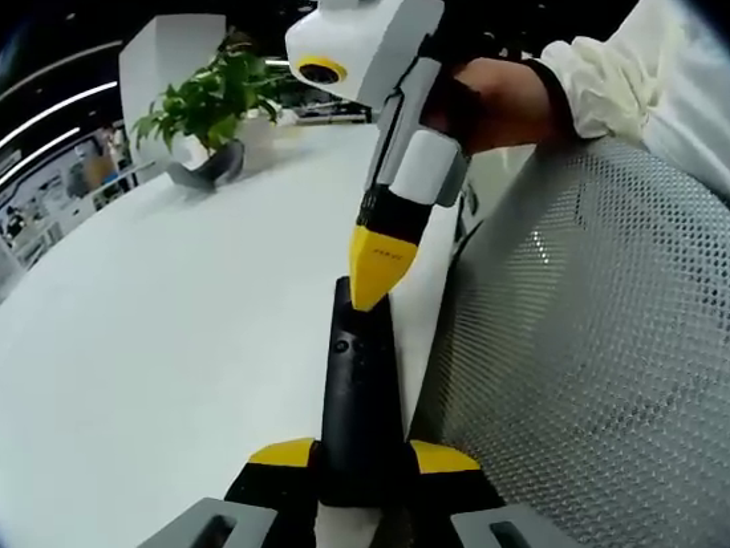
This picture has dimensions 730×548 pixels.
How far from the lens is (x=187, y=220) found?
14.52 inches

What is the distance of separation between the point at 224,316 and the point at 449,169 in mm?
183

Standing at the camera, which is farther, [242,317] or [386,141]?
[242,317]

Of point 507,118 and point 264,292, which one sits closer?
point 507,118

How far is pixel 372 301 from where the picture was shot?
0.144 m

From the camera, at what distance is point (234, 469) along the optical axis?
10.3cm

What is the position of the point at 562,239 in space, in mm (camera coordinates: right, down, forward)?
(103, -21, 120)

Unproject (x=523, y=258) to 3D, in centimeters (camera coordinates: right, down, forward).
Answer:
(9.2, -1.1, 14.5)

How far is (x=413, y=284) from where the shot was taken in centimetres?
21.4

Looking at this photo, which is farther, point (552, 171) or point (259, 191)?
point (259, 191)

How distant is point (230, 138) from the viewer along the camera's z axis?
0.517m

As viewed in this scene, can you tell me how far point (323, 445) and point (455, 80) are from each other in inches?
6.49

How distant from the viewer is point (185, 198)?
478 mm

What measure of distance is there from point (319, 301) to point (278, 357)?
0.183 feet

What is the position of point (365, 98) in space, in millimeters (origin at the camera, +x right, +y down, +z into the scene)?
(0, -102, 139)

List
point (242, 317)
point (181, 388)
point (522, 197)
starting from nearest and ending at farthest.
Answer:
point (181, 388)
point (522, 197)
point (242, 317)

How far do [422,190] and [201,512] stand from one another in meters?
0.133

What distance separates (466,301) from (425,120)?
0.120 metres

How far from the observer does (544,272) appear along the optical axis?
12.5 centimetres

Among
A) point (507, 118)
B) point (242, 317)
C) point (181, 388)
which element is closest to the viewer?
point (507, 118)

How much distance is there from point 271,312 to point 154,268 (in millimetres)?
195

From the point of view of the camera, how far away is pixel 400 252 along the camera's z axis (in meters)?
0.127

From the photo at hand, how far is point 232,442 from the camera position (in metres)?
0.116
